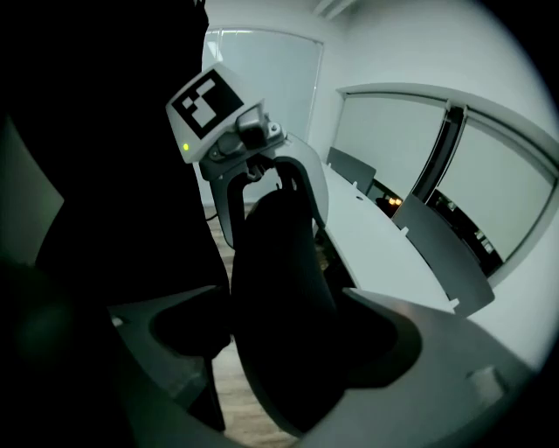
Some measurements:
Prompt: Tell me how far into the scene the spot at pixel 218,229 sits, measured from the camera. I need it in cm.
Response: 172.2 centimeters.

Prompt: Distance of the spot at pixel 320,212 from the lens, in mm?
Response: 146 millimeters.

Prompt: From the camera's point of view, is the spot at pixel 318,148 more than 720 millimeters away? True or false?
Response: True.

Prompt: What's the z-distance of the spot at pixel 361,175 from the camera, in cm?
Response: 109.3 centimeters.

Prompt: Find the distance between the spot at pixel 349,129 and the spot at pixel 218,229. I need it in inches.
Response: 84.8 inches.

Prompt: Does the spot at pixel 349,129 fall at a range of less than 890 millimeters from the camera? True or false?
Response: False.

